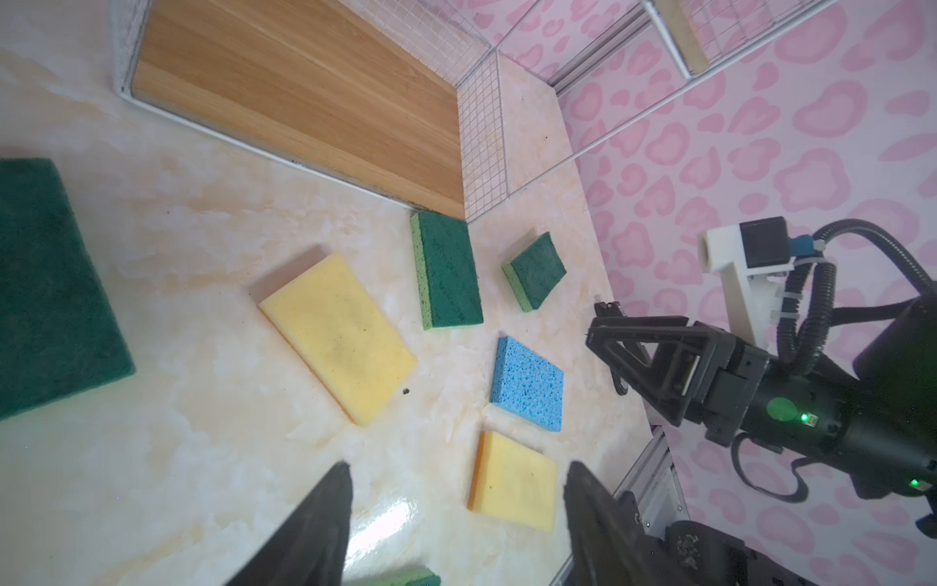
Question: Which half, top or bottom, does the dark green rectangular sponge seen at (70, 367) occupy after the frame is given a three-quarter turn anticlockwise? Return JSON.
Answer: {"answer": "top"}

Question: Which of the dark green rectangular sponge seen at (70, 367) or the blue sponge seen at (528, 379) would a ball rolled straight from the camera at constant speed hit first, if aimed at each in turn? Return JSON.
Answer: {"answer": "the dark green rectangular sponge"}

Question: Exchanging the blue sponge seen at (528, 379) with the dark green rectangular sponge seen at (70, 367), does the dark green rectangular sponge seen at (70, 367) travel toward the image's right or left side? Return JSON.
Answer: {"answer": "right"}

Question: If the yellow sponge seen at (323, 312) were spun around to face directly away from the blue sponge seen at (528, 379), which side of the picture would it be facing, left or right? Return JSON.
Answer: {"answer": "left"}

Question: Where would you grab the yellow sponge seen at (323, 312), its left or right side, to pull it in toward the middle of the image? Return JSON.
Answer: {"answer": "right"}

